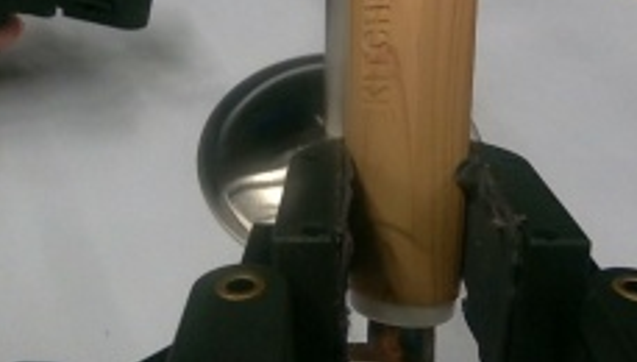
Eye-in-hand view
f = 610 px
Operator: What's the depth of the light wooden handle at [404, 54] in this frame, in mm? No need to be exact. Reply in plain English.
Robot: Its depth is about 92mm.
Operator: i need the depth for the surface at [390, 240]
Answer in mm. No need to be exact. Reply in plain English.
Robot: I'd estimate 96mm.
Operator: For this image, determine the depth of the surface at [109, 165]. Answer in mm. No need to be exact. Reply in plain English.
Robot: I'd estimate 311mm.
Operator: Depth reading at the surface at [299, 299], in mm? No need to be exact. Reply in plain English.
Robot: Approximately 77mm.
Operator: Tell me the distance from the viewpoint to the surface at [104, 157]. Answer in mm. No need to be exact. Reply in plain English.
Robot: I'd estimate 315mm.
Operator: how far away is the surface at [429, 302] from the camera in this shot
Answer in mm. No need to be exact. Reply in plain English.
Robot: About 96mm.
